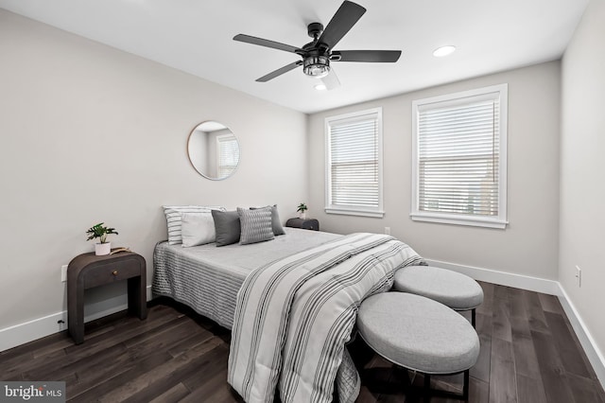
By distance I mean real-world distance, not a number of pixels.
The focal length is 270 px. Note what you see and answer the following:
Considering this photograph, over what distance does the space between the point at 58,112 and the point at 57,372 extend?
6.45 ft

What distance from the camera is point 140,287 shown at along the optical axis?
8.01 ft

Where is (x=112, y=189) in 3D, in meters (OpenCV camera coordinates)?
(-1.79, -0.11, 2.55)

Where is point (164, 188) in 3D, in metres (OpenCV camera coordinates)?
(-1.51, -0.14, 2.93)

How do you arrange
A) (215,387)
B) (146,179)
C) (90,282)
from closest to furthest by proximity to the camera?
(215,387) → (90,282) → (146,179)

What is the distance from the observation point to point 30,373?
5.83 feet

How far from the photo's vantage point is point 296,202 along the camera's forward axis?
471cm

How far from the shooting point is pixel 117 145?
8.45ft

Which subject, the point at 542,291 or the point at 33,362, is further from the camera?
the point at 542,291

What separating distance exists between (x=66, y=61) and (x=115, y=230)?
4.94 feet

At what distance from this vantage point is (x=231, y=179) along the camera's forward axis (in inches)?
143

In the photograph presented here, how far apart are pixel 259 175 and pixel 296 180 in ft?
2.84

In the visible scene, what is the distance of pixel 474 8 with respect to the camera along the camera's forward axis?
198 cm

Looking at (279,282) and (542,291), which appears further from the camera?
(542,291)

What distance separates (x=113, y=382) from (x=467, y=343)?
2.06 m

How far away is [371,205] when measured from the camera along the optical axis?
4.27 m

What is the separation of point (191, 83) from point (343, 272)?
109 inches

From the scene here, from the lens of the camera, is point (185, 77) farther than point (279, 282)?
Yes

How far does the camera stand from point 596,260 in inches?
72.7

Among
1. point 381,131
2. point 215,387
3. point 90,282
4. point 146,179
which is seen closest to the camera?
point 215,387

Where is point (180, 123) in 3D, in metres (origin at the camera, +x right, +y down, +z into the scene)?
(-1.38, -0.88, 3.05)

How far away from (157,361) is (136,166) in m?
1.81

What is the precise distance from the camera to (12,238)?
2057 mm
